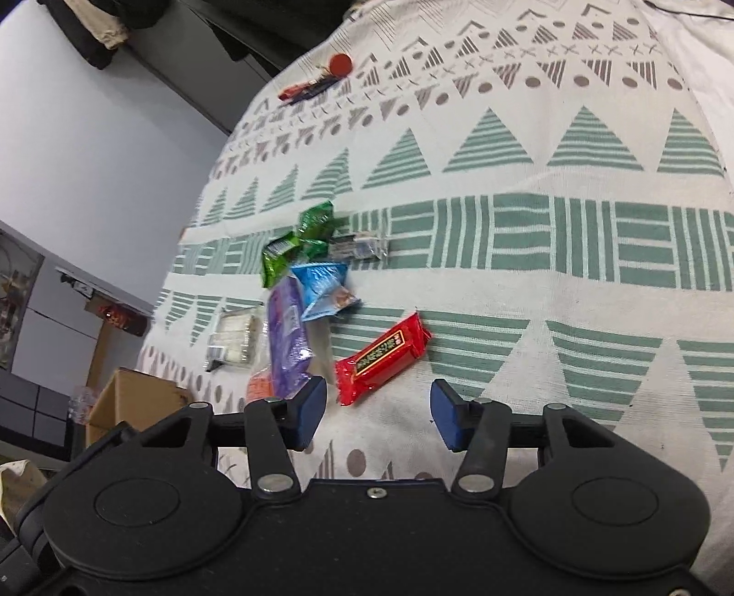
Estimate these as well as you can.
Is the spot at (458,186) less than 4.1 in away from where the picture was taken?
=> nope
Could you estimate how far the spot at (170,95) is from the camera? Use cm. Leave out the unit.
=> 118.1
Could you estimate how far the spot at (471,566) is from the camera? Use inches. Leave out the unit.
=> 1.5
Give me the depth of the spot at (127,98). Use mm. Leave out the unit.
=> 1007
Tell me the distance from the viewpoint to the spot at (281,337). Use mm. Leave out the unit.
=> 253
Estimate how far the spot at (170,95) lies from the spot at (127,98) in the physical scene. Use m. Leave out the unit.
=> 0.229
